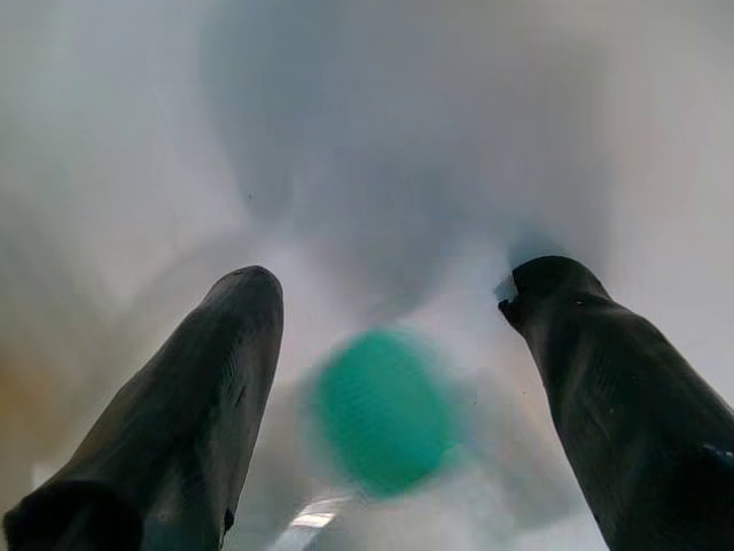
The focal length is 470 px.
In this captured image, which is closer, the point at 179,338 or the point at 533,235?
the point at 179,338

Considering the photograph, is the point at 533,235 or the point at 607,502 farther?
the point at 533,235

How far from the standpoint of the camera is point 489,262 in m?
0.107

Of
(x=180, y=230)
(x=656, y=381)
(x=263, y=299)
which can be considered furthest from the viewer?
(x=180, y=230)

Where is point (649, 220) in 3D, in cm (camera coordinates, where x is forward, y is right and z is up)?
(9.8, 5.9, 1.0)

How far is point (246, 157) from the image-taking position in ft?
0.371

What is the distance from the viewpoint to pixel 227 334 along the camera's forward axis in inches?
2.79

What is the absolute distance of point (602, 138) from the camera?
9.1cm

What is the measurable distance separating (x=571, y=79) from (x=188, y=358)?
0.272 ft

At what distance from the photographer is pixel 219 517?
0.068 meters

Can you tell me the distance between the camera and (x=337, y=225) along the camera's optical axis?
112mm

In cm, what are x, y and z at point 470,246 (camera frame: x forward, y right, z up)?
(10.6, 2.4, 0.6)

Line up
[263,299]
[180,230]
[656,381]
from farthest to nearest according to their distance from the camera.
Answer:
[180,230], [263,299], [656,381]

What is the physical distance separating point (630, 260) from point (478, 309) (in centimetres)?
3.5

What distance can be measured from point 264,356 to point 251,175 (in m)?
0.051

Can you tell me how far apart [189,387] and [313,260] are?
0.194 feet

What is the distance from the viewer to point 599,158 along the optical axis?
0.093m

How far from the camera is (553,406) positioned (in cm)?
8.4

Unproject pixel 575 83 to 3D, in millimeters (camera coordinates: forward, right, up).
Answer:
(88, 39, 35)

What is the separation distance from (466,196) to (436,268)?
0.018 metres

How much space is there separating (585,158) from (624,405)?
51 mm

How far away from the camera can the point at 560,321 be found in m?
0.082

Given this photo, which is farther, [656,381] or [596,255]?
[596,255]
